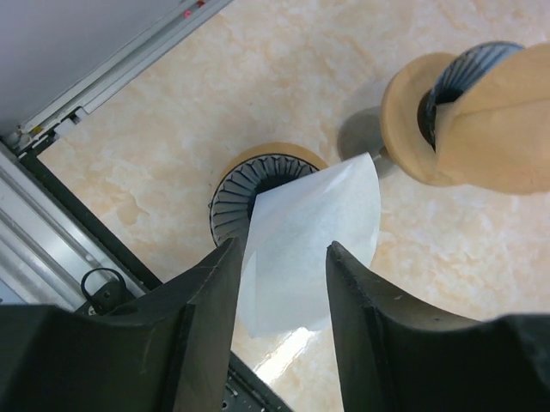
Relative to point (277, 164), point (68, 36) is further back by 3.8 in.
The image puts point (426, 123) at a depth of 11.4 in.
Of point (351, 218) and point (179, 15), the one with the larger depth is point (179, 15).
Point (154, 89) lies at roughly 15.1 in from the camera.
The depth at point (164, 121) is 15.1 in.
